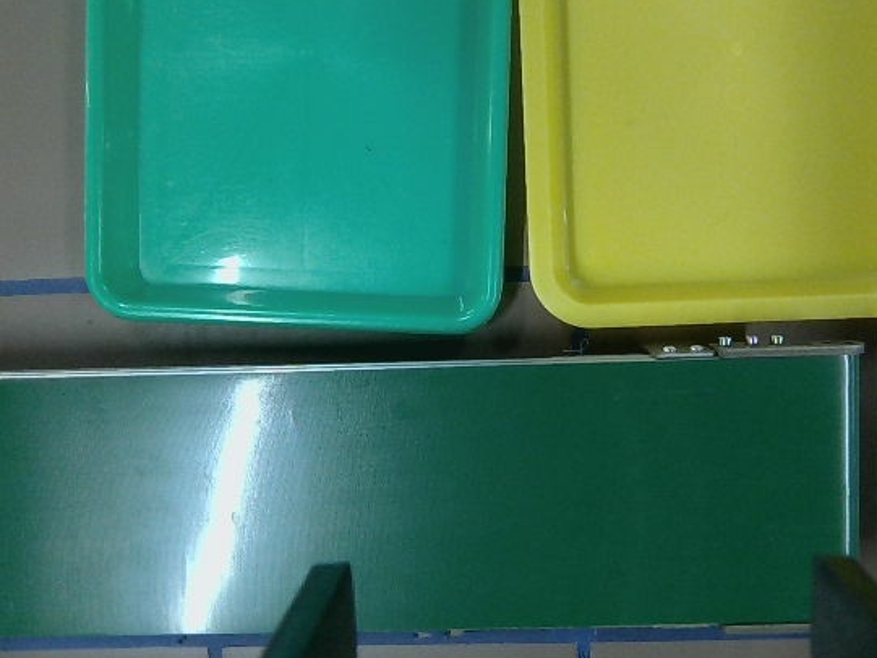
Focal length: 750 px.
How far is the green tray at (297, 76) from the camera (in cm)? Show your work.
Real span ≈ 25.1 cm
Opposite edges: (88, 120), (505, 124)
Span in pixels = √((505 - 88)² + (124 - 120)²) = 417 px
Depth = focal length × real span / span in pixels = 750 × 25.1 / 417 = 45.1 cm
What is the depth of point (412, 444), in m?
0.41
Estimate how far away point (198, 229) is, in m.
0.47
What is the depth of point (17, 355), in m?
0.48
